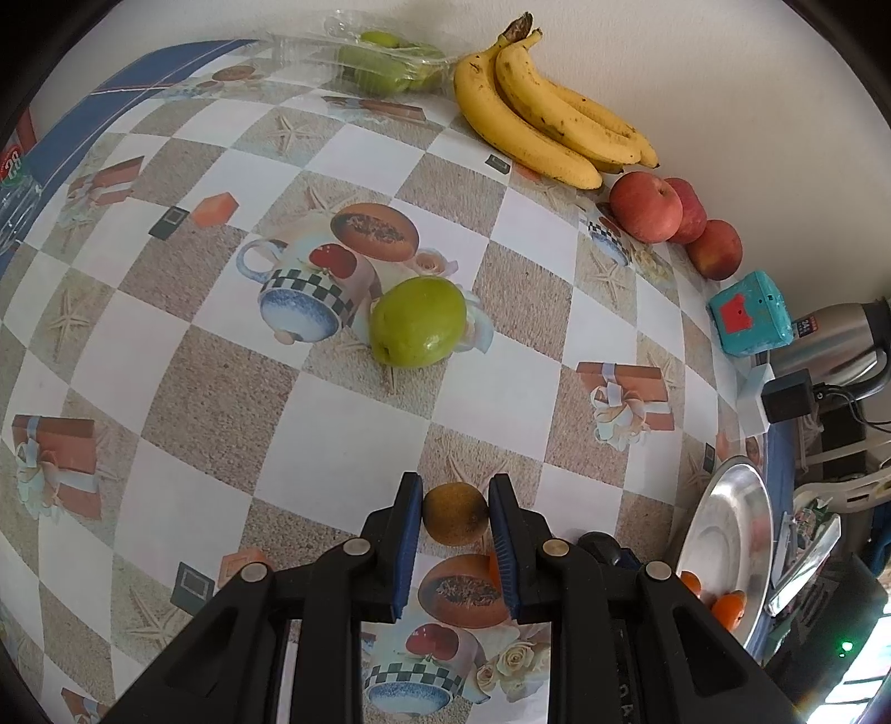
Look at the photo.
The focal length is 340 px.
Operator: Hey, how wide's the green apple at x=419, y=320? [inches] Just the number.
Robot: 1.7
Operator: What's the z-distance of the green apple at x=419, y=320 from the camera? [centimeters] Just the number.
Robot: 13.8
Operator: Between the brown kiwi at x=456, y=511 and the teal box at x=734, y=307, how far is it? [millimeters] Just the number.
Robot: 372
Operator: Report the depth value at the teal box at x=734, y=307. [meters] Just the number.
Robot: 0.271
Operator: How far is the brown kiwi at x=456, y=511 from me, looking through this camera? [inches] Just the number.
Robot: 4.3
